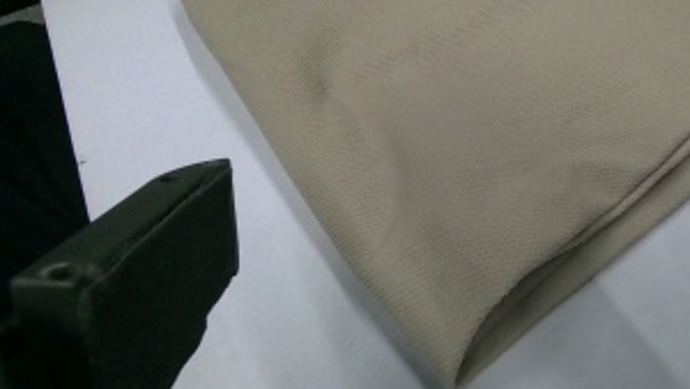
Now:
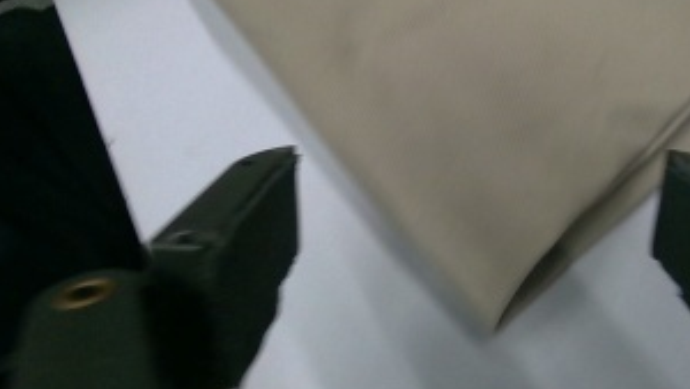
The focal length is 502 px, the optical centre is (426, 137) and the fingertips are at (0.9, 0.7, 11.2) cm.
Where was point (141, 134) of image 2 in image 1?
[113, 154]
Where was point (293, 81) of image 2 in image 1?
[264, 111]
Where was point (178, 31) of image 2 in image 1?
[162, 52]
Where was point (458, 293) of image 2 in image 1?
[413, 343]
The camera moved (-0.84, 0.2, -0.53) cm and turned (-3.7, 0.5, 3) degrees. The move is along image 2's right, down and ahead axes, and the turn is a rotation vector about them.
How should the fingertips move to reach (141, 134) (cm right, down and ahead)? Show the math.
In image 1: (113, 154)
Lens distortion: small
Without the rotation = (113, 154) rotated by (3.7, -0.5, -3) degrees = (108, 138)
Shift in x = 108 - 141 = -33 px
Pixels from centre = 108 - 426 = -318 px
Depth = (focal length * move right - pixels from centre * move ahead) / shift = (502 * (-0.84) - (-318) * (-0.53)) / (-33) = (-421.68 - 168.54) / (-33) = -590.22 / (-33) = 17.9 cm
Right of the camera = (x - centre x) * depth / focal length = (141 - 426) * 17.9 / 502 = -10.2 cm
Down from the camera = (y - centre y) * depth / focal length = (134 - 137) * 17.9 / 502 = -0.1 cm
From the fingertips = (right, down, depth) - fingertips = (-10.2, -0.1, 17.9) - (0.9, 0.7, 11.2) = (-11.1, -0.8, 6.7) cm
Would the fingertips close on that exact spot? no
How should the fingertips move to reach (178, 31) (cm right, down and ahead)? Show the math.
In image 1: (162, 52)
Lens distortion: small
Without the rotation = (162, 52) rotated by (3.7, -0.5, -3) degrees = (148, 32)
Shift in x = 148 - 178 = -30 px
Pixels from centre = 148 - 426 = -278 px
Depth = (focal length * move right - pixels from centre * move ahead) / shift = (502 * (-0.84) - (-278) * (-0.53)) / (-30) = (-421.68 - 147.34) / (-30) = -569.02 / (-30) = 19.0 cm
Right of the camera = (x - centre x) * depth / focal length = (178 - 426) * 19.0 / 502 = -9.4 cm
Down from the camera = (y - centre y) * depth / focal length = (31 - 137) * 19.0 / 502 = -4.0 cm
From the fingertips = (right, down, depth) - fingertips = (-9.4, -4.0, 19.0) - (0.9, 0.7, 11.2) = (-10.3, -4.7, 7.8) cm
Would the fingertips close on that exact spot? no
